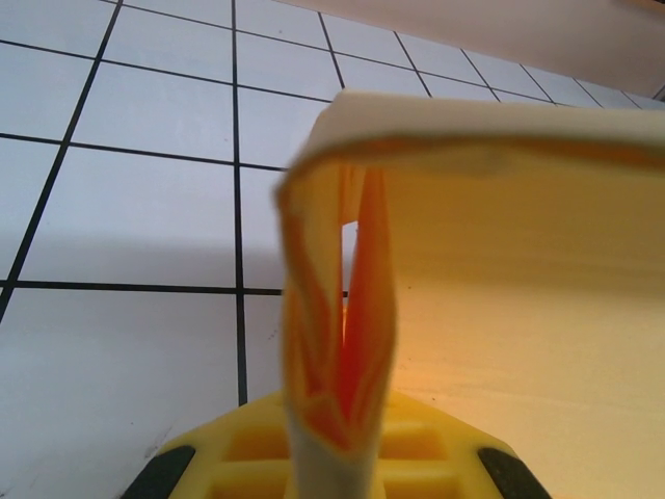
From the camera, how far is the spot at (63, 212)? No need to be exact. ~21 centimeters
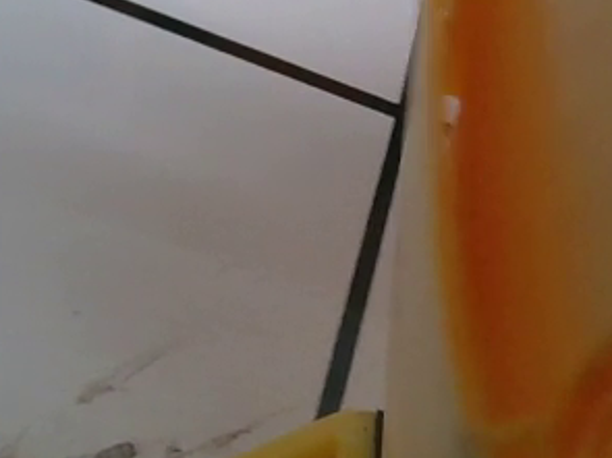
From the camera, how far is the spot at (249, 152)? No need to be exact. ~16 centimeters
